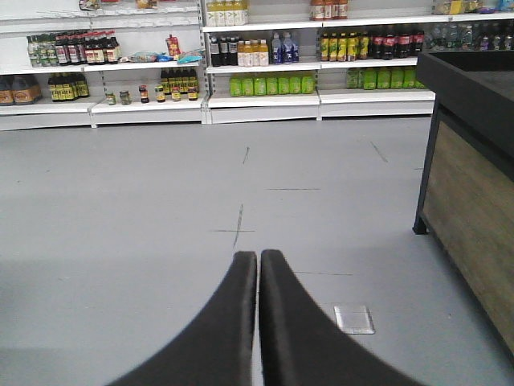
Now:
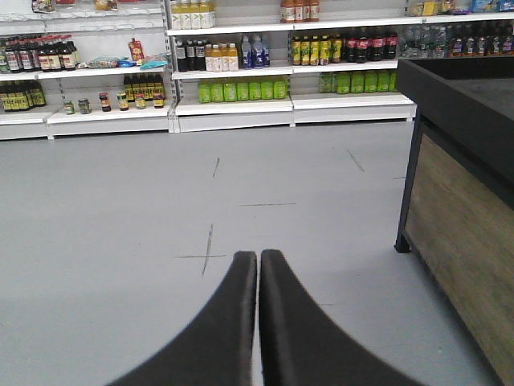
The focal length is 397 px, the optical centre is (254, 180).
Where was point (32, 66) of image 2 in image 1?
[79, 59]
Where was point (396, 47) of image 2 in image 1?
[422, 44]
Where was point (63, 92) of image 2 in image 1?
[106, 85]
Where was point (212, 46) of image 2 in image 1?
[244, 42]
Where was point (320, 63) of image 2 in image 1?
[348, 59]
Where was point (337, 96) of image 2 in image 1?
[364, 91]
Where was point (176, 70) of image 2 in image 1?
[209, 65]
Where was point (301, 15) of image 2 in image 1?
[330, 13]
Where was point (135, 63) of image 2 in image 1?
[172, 57]
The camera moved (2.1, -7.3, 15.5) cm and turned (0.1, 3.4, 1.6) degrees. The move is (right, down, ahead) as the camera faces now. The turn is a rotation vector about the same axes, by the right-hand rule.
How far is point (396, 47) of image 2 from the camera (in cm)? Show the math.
In image 1: (422, 44)
Lens distortion: small
Without the rotation = (422, 44) rotated by (-0.1, -3.4, -1.6) degrees = (391, 44)
Parallax in x = 391 - 396 = -5 px, too small to triangulate
Depth by eye: about 302.4 cm
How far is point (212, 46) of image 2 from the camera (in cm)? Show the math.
In image 1: (244, 42)
Lens distortion: small
Without the rotation = (244, 42) rotated by (-0.1, -3.4, -1.6) degrees = (217, 43)
Parallax in x = 217 - 212 = 5 px, too small to triangulate
Depth by eye: about 280.9 cm
